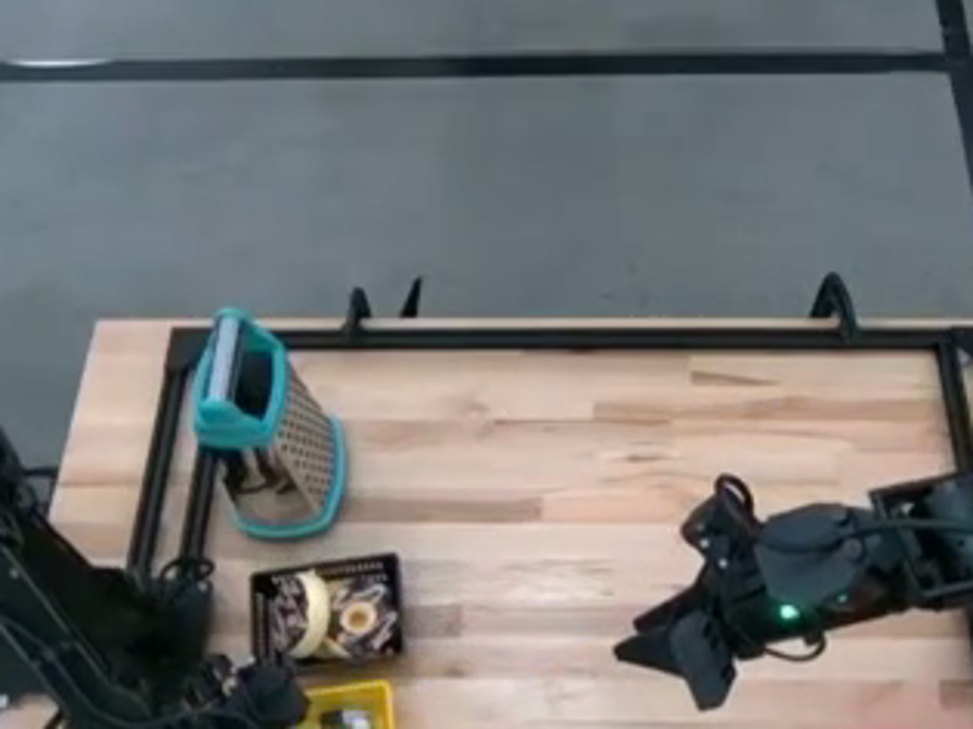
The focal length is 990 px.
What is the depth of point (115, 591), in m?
0.88
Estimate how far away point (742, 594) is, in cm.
66.7
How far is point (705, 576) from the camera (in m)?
0.73
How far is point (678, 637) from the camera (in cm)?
61.6
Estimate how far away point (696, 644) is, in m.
0.61
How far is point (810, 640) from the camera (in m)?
0.66
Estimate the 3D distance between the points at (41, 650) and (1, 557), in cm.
7.1
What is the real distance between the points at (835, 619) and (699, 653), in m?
0.10
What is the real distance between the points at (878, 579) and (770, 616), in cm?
9.3
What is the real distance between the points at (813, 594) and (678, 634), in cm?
9.4
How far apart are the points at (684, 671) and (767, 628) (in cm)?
7.7
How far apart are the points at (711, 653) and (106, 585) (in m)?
0.57
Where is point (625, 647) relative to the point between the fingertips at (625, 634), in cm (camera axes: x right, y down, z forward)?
-0.2, 0.4, -2.8
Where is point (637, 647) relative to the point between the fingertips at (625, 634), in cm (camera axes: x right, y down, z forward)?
0.7, 0.3, -3.6
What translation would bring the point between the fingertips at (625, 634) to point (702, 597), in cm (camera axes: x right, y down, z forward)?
5.7, -2.8, -0.4
